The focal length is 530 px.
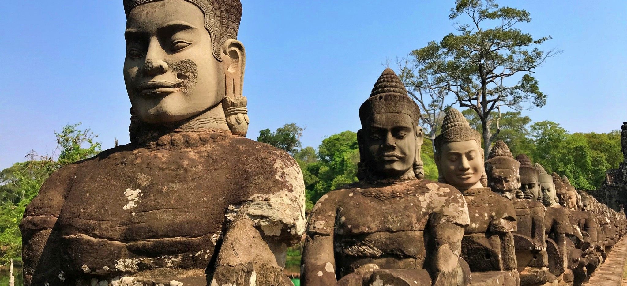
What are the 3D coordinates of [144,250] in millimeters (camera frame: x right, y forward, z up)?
(-947, 2984, -600)

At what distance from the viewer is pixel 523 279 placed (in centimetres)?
764

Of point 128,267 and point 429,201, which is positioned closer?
point 128,267

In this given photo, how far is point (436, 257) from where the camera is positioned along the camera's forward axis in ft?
14.1

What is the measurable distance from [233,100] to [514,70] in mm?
21881

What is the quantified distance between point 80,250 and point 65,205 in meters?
0.38

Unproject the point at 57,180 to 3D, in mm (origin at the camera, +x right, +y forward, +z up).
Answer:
(-1664, 3453, -241)

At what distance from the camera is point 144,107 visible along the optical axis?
337 cm

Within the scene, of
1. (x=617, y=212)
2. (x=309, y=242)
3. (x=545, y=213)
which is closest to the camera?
(x=309, y=242)

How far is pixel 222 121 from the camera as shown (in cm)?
359

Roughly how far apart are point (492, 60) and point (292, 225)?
2186cm

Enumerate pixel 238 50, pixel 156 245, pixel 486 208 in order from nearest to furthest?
pixel 156 245
pixel 238 50
pixel 486 208

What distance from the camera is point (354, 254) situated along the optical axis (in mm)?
4574

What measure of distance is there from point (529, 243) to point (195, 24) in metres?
6.06

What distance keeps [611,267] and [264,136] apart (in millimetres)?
16535

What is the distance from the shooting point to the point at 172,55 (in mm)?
3375

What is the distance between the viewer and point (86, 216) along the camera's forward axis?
10.2ft

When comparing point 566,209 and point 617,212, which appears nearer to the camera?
point 566,209

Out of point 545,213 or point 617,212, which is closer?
point 545,213

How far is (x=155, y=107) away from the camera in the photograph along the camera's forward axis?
3340mm

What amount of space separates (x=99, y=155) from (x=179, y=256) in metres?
1.09

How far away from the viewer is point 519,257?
7.75m

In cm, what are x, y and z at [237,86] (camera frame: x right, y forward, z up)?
(-53, 372, 40)
